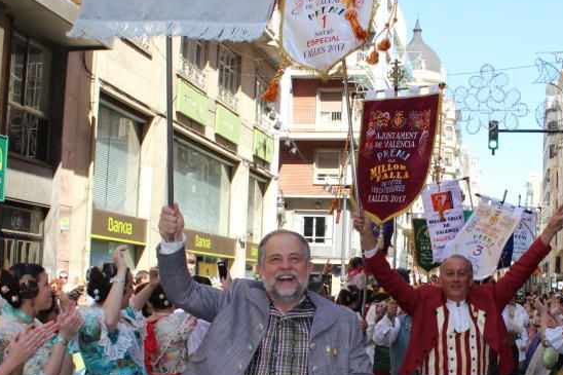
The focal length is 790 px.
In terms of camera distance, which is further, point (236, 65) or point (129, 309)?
point (236, 65)

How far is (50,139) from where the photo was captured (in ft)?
53.4

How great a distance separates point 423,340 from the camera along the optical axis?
5642mm

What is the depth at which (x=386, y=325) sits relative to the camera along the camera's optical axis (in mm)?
8092

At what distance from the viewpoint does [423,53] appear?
2212 inches

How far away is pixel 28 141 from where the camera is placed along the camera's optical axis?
621 inches

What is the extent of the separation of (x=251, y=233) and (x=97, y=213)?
39.9 ft

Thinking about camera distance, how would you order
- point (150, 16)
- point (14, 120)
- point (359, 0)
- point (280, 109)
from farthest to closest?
point (280, 109), point (14, 120), point (359, 0), point (150, 16)

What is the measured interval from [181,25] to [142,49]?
15580mm

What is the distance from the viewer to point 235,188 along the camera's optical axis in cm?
2689

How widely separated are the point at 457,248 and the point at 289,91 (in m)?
29.2

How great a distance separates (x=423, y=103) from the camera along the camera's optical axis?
7.40 meters

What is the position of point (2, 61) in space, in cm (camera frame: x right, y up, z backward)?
(-495, 223, -1461)

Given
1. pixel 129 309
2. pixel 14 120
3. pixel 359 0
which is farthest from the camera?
pixel 14 120

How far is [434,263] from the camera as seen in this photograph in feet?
38.9

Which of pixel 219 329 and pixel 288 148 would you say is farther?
pixel 288 148

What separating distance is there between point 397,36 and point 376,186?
3967 centimetres

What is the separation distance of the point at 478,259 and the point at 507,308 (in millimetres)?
3566

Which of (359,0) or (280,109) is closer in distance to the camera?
(359,0)

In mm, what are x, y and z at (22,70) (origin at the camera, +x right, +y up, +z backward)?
(-4964, 2227, -15722)

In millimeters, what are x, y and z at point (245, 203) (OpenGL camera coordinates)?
(-1235, -576, -27155)

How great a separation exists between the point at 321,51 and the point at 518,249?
923 centimetres

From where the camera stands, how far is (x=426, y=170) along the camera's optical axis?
23.7 ft
